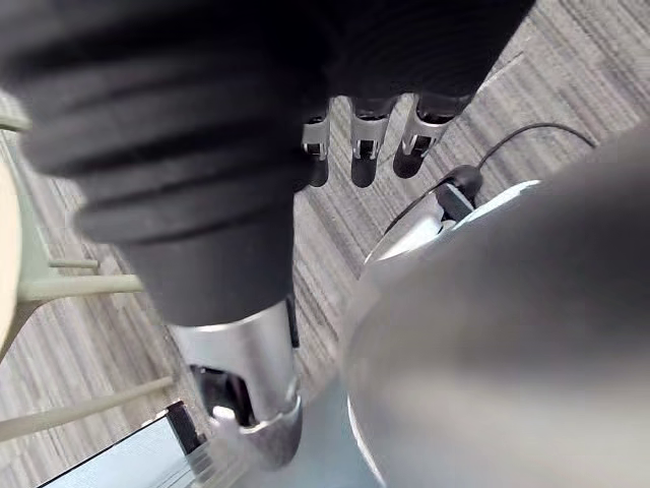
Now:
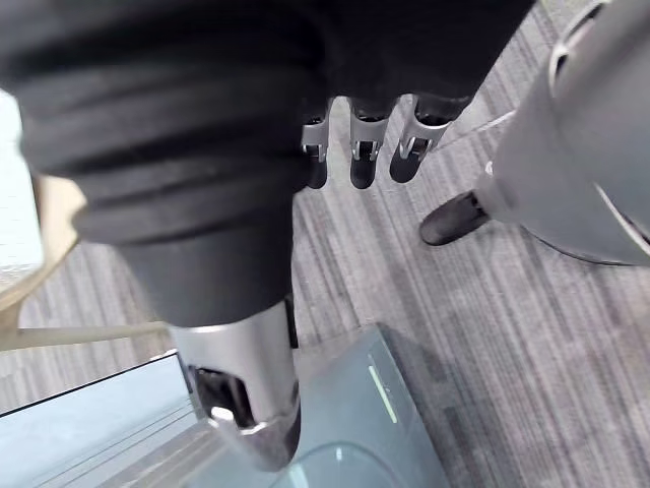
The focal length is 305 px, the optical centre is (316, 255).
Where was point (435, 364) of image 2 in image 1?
hidden
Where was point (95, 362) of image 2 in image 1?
[90, 437]
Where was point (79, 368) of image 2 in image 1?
[76, 446]
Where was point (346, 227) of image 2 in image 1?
[313, 253]
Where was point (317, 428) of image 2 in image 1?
out of view
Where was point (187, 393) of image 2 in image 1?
[184, 456]
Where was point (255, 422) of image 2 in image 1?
on the gripper
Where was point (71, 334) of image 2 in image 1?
[45, 420]
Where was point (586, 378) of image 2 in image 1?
hidden
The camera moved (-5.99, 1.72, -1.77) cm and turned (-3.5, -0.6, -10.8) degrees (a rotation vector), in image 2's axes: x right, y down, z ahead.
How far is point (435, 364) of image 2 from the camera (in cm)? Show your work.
Match in image 1: hidden, so can't triangulate
Estimated depth ≈ 58.6 cm
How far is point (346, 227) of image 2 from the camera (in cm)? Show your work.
Match in image 1: (313, 253)
Lens distortion: small
Corrected for the turn = (313, 253) rotated by (3.5, 0.6, 10.8) degrees = (318, 234)
Disparity in x = 318 - 346 = -28 px
Pixels from centre = 318 - 316 = 2 px
Depth = (focal length · move right - pixels from centre · move ahead) / disparity = (305 · (-5.99) - 2 · (-1.77)) / (-28) = (-1826.95 - (-3.54)) / (-28) = -1823.41 / (-28) = 65.1 cm
